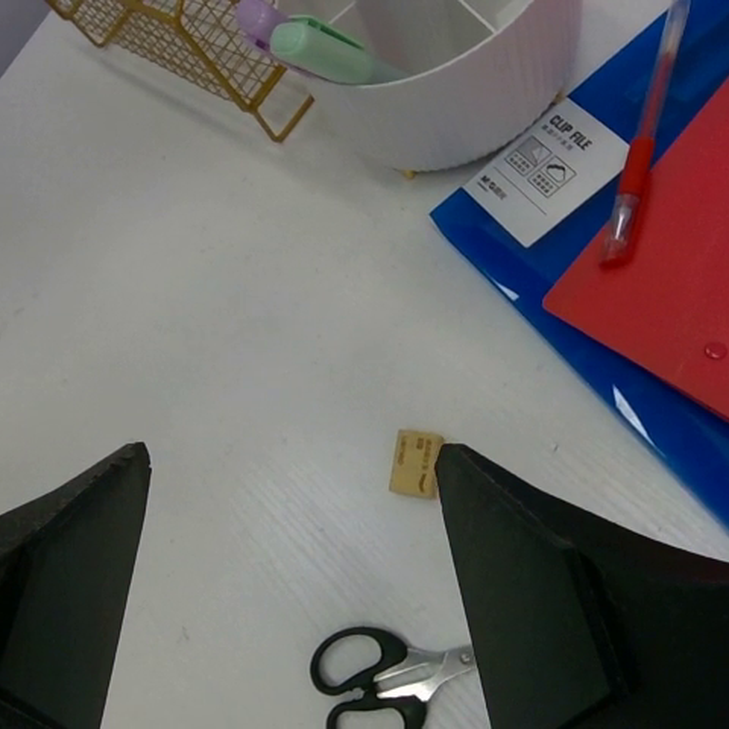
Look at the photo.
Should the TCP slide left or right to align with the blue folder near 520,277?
I'd say right.
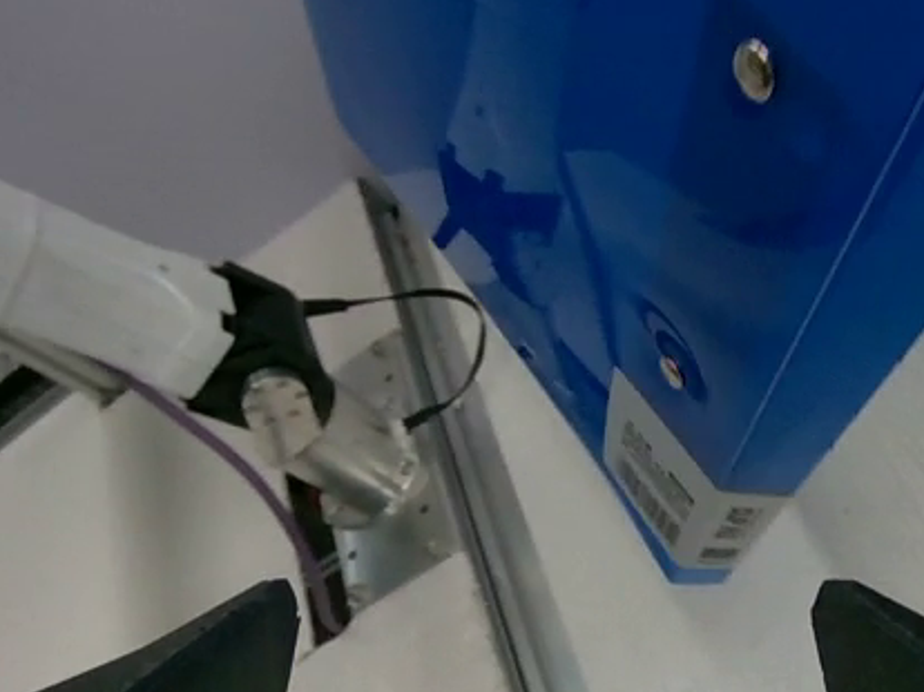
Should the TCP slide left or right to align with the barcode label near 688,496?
I'd say right.
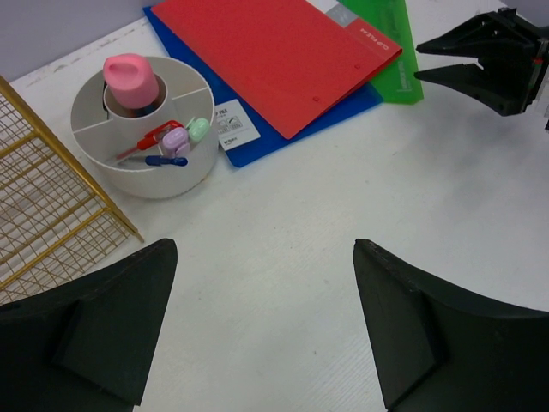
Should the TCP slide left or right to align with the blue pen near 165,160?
I'd say left.
